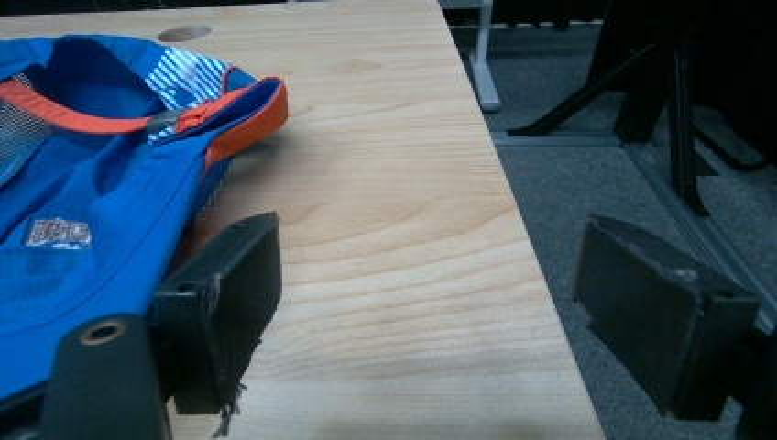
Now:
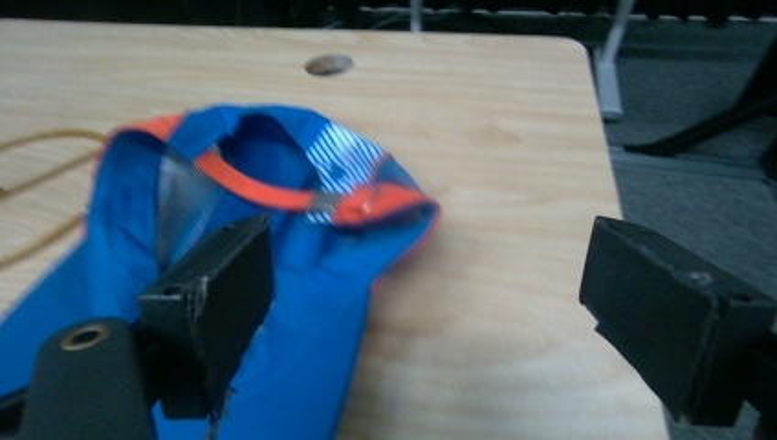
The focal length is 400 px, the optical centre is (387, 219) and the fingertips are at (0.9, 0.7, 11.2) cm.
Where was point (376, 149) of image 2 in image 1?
[223, 64]
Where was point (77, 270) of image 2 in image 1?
out of view
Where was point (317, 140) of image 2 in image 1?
[158, 66]
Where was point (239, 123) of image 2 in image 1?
[55, 53]
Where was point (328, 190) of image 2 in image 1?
[171, 111]
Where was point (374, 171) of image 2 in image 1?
[222, 86]
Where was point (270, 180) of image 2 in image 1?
[106, 117]
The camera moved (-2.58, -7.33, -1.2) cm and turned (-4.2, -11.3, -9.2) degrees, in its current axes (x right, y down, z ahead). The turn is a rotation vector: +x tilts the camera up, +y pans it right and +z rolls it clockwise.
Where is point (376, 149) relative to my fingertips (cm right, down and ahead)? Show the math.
In image 1: (223, 64)
Lens distortion: small
With the camera's turn undone = (223, 64) rotated by (4.2, 11.3, 9.2) degrees = (333, 21)
Disparity in y = 21 - 149 = -128 px
Pixels from centre = 21 - 219 = -198 px
Depth = (focal length × move down - pixels from centre × move ahead) / disparity = (400 × (-7.33) - (-198) × (-1.2)) / (-128) = (-2932 - 237.6) / (-128) = -3169.6 / (-128) = 24.8 cm
Right of the camera = (x - centre x) × depth / focal length = (376 - 387) × 24.8 / 400 = -0.7 cm
Down from the camera = (y - centre y) × depth / focal length = (149 - 219) × 24.8 / 400 = -4.3 cm
From the fingertips = (right, down, depth) - fingertips = (-0.7, -4.3, 24.8) - (0.9, 0.7, 11.2) = (-1.6, -5.0, 13.6) cm
Would the fingertips close on that exact spot? no
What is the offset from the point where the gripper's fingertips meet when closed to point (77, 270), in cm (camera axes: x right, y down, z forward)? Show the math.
In image 1: out of view, so can't triangulate
Depth by eye ≈ 22.8 cm
Right of the camera ≈ -17.9 cm
Down from the camera ≈ 2.9 cm
From the fingertips = (right, down, depth) - fingertips = (-17.9, 2.9, 22.8) - (0.9, 0.7, 11.2) = (-18.8, 2.2, 11.6) cm
Would the fingertips close on that exact spot? no
